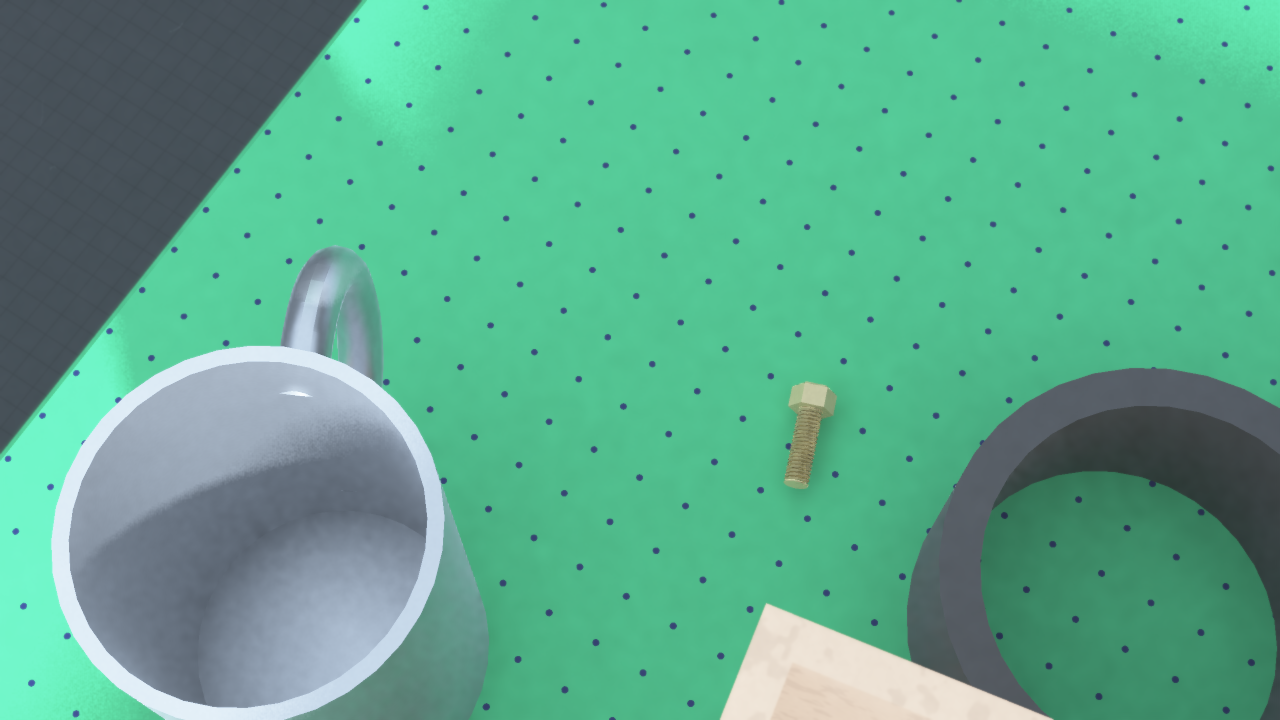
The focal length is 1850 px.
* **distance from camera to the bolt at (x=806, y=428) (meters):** 0.432
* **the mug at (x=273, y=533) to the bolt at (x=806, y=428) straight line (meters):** 0.126
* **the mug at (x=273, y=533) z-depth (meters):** 0.426
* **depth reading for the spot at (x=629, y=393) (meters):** 0.442
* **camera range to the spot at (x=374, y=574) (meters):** 0.423
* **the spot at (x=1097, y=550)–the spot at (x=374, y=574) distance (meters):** 0.167
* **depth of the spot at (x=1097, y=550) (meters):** 0.429
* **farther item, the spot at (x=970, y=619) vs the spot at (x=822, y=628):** spot at (x=970, y=619)
